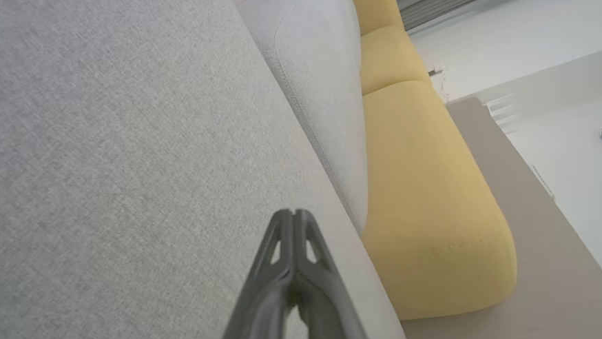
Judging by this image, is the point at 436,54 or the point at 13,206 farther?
the point at 436,54

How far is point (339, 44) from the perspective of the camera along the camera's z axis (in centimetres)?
118.6

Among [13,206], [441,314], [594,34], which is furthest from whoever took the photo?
[594,34]

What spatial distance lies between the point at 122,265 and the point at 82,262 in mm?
20

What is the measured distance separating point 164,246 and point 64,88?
0.310 feet

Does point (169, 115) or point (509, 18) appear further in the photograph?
point (509, 18)

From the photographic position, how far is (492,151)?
148.4cm

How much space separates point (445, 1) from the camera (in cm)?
351.2

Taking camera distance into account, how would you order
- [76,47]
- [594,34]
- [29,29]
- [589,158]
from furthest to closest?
[594,34], [589,158], [76,47], [29,29]

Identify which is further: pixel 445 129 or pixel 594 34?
pixel 594 34

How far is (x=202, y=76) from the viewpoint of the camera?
26.9cm

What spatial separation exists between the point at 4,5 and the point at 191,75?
0.122 metres

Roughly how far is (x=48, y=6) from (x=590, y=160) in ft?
6.648

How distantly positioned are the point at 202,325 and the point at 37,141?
13.1 centimetres

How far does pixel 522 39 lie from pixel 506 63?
36.7 centimetres

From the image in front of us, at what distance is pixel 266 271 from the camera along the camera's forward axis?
0.077 metres

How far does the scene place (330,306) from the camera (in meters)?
0.068

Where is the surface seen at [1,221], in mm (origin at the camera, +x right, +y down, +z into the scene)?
(-116, 20, 121)

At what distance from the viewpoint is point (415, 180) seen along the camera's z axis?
3.386 feet

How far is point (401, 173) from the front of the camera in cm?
108.8

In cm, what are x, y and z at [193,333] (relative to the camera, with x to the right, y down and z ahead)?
(-6.2, 9.5, 18.7)

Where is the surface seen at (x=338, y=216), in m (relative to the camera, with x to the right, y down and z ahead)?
(0.055, 0.069, 0.497)

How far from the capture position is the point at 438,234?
0.840 meters
